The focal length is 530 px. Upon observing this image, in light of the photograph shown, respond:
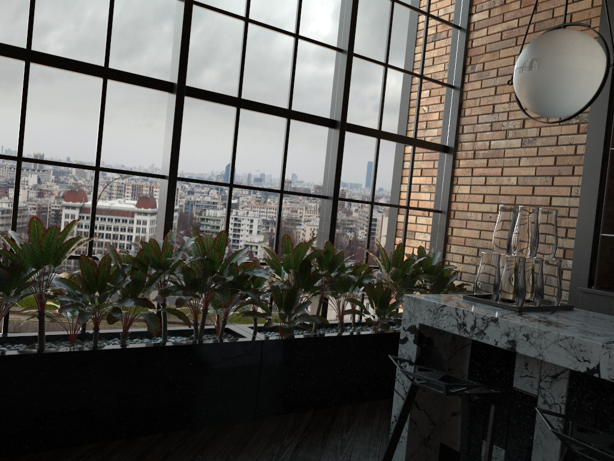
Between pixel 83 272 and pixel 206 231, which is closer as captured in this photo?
pixel 83 272

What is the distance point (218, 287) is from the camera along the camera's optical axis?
3.12m

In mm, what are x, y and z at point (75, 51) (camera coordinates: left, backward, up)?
(1259, -2896, 975)

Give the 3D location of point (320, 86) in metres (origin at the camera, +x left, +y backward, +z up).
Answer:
(-0.10, -3.81, 1.03)

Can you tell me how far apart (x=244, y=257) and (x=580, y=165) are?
7.82ft

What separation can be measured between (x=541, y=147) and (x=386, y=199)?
1196 mm

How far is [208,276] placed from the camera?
2.90m

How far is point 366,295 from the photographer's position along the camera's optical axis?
3.81 m

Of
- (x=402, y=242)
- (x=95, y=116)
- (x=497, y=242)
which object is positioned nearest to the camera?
(x=497, y=242)

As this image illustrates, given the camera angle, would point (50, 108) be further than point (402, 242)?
No

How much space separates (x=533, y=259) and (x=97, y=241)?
2292mm

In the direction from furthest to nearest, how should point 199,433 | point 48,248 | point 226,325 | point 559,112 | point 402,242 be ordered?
point 402,242 → point 226,325 → point 199,433 → point 48,248 → point 559,112

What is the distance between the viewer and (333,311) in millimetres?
4039

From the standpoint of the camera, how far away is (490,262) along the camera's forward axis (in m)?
2.22

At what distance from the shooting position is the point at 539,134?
12.8 feet

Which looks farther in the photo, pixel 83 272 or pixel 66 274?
pixel 66 274

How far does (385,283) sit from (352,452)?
1330 mm

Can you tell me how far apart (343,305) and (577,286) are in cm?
159

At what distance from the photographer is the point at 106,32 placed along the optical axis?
297 cm

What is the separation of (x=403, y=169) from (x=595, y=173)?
139cm

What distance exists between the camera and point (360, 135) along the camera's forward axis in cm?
405

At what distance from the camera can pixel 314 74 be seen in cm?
377

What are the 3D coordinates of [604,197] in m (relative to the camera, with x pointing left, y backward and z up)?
(-1.97, -3.53, 0.22)
